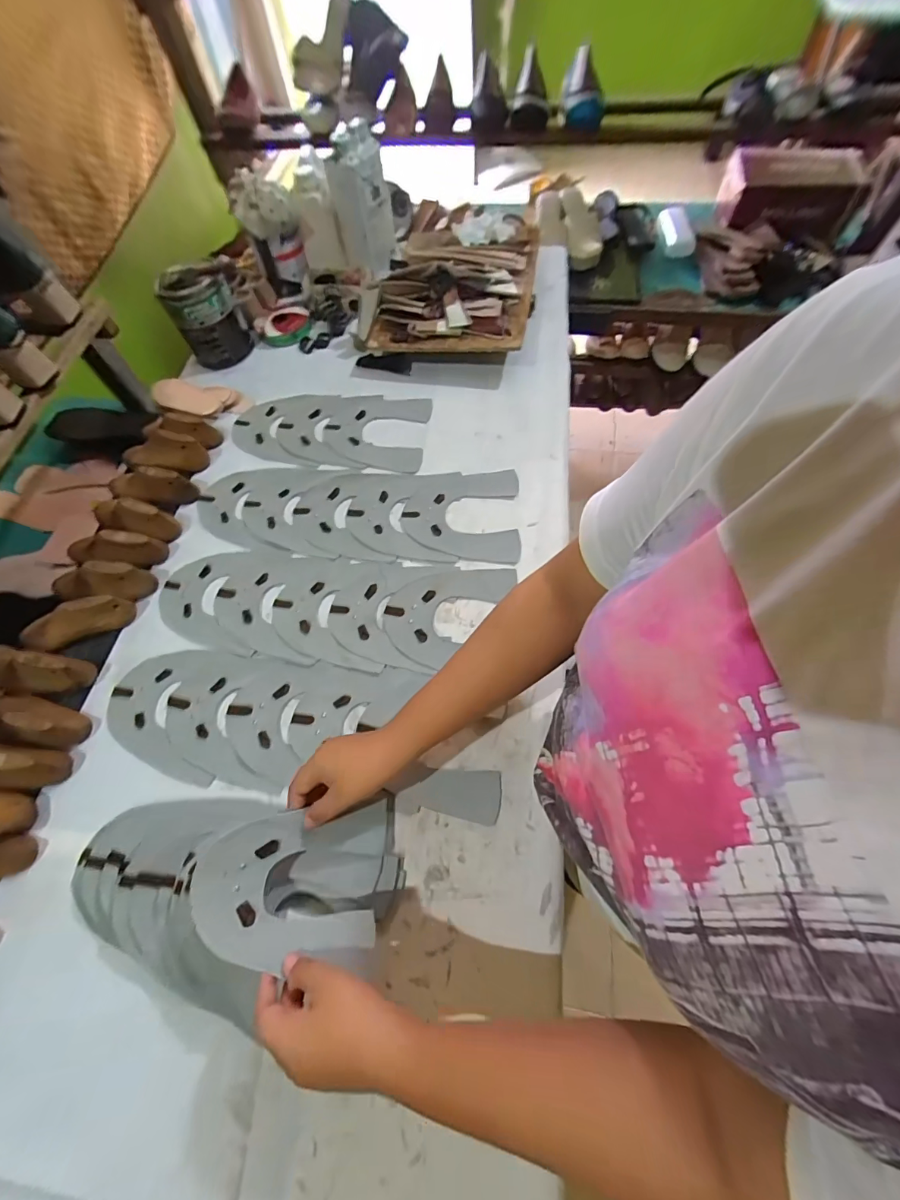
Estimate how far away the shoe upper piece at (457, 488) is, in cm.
62.8
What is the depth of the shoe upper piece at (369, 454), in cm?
71.1
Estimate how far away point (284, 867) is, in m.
0.37
